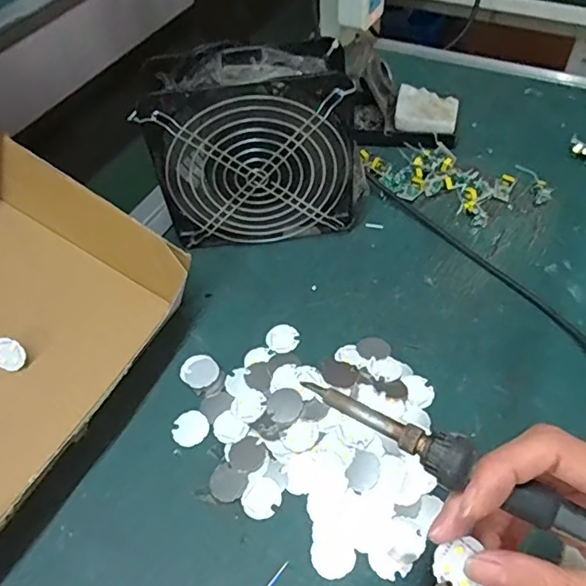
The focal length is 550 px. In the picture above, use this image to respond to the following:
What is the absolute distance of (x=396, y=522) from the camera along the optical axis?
0.325m

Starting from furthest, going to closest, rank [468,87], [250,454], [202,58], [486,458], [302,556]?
[468,87] > [202,58] > [250,454] > [302,556] > [486,458]

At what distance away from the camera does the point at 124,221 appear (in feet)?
1.333

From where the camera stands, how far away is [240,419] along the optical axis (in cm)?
37.2

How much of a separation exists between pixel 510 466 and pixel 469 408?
159mm

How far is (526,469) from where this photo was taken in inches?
8.45

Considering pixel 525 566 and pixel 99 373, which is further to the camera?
pixel 99 373

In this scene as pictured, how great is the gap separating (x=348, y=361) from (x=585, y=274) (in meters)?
0.203

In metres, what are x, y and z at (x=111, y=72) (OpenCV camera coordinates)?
(-0.224, -0.271, 0.674)

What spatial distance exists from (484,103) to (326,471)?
0.423 meters

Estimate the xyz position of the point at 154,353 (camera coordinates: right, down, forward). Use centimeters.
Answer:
(-10.2, 4.5, 40.6)

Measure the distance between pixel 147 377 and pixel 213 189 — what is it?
15.3cm

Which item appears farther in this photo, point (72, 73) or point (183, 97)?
point (72, 73)

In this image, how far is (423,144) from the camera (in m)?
0.522

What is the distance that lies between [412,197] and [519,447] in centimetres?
30.8

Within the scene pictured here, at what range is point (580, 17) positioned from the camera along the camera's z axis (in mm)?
690

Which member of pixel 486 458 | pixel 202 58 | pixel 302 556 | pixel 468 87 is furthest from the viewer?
pixel 468 87

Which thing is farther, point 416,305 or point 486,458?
point 416,305

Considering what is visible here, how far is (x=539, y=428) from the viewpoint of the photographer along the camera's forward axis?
0.728ft

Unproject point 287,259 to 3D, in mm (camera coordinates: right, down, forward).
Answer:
(-4, -29, 463)

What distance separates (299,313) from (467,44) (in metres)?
0.619

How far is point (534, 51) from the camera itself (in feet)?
2.609

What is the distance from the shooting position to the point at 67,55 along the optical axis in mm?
631
